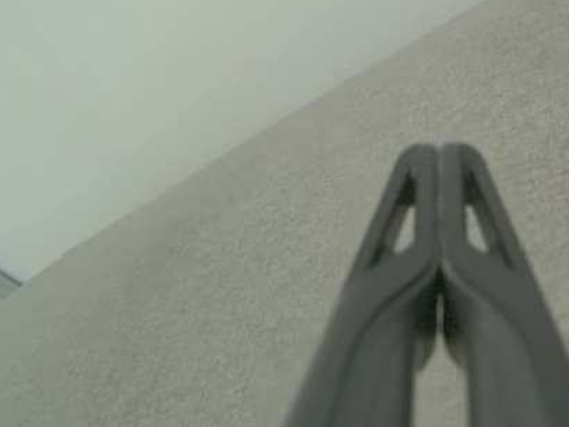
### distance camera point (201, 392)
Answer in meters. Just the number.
0.360

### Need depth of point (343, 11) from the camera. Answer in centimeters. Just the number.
65.7

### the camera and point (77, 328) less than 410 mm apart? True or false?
false

